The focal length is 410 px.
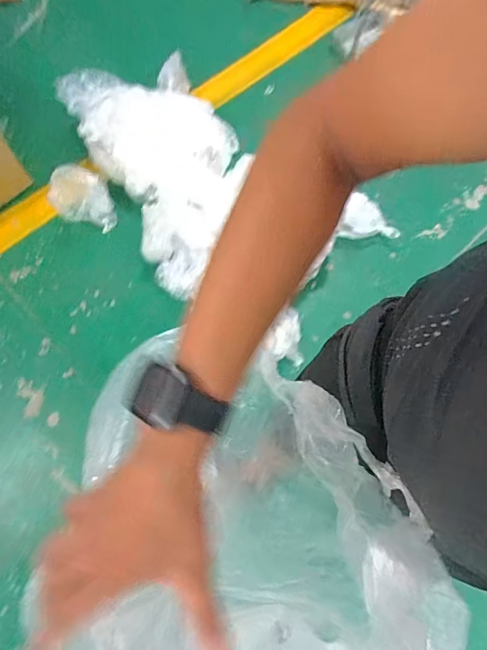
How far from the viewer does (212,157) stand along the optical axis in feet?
4.776

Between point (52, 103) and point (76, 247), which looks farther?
point (52, 103)

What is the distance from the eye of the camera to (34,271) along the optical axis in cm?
140.1

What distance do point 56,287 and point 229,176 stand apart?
70.2cm

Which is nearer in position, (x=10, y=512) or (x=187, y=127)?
(x=10, y=512)

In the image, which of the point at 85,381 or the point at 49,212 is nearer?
the point at 85,381

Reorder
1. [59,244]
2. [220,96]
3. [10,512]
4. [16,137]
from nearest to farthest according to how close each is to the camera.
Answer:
[10,512] → [59,244] → [220,96] → [16,137]

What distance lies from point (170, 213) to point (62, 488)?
0.867 metres

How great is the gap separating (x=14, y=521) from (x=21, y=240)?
0.900 metres

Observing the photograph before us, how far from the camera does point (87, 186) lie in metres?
1.338

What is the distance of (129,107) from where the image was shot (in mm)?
1303

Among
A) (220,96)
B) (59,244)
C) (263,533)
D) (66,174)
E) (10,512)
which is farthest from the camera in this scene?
(220,96)

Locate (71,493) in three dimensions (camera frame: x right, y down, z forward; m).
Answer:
(-0.459, 0.448, 1.105)

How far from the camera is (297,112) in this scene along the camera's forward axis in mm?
244

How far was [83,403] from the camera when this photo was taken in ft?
4.223

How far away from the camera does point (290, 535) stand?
50.6 cm

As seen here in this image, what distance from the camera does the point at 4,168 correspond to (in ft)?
4.677

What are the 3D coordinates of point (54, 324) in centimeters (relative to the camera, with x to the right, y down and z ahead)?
(-61.7, -0.3, 135.4)

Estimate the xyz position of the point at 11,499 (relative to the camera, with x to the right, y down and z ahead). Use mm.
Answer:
(-651, 490, 1164)

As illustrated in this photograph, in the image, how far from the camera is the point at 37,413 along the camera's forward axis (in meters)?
1.259

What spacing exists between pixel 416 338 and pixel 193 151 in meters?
1.278

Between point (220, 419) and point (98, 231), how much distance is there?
1.351 meters

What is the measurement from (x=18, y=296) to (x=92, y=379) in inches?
15.18
